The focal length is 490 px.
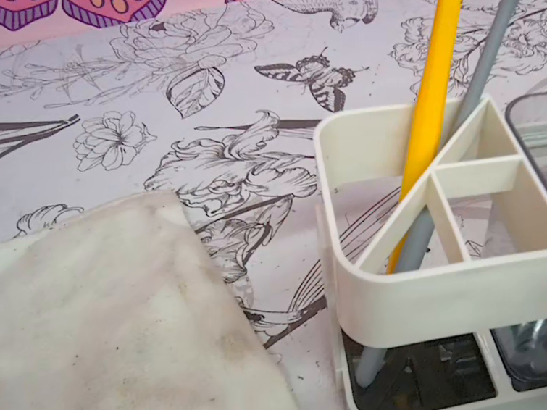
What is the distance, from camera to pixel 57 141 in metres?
0.406

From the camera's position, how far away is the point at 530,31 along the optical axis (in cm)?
44.5

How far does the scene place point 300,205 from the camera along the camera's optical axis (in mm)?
326

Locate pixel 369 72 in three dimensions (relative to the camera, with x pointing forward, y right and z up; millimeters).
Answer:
(428, 85, 103)

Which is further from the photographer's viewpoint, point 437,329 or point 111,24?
point 111,24

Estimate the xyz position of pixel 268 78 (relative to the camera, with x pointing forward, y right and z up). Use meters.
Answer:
(0.436, 0.001, 0.095)

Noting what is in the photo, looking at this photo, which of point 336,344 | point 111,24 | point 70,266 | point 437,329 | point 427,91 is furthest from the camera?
point 111,24

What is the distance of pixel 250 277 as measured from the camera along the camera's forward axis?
0.952 ft

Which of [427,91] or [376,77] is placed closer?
[427,91]

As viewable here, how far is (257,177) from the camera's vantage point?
0.350 m

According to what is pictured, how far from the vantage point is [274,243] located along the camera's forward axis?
306 mm

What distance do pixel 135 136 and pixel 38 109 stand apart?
87 millimetres

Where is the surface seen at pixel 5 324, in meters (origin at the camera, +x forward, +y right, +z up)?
(0.285, -0.133, -0.061)

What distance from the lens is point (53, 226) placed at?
1.070 ft

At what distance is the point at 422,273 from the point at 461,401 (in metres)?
0.101

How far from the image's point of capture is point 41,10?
0.542 meters

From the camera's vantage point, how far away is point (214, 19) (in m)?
0.514

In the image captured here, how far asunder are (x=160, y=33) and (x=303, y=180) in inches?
9.28

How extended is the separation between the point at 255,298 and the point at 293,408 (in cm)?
7.2

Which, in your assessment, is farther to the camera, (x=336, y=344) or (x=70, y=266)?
(x=70, y=266)

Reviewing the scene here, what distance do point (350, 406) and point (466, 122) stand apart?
0.398 ft

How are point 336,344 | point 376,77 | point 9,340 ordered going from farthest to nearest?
point 376,77
point 9,340
point 336,344

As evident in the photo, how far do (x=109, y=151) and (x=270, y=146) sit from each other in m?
0.113
